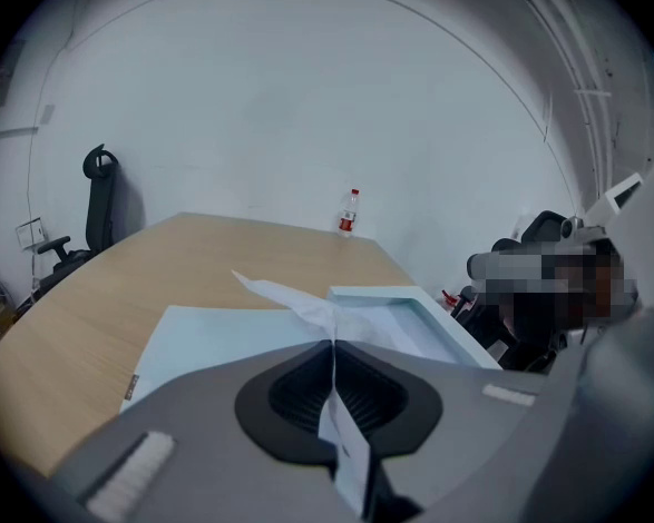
- farther from lens, the folder @ (205,333) or point (330,270): point (330,270)
- point (257,262) observed depth (cm): 44.8
- deeper object, point (241,226) vs point (263,268): point (241,226)
- nearest pick (point (363,180), point (364,227)): point (363,180)
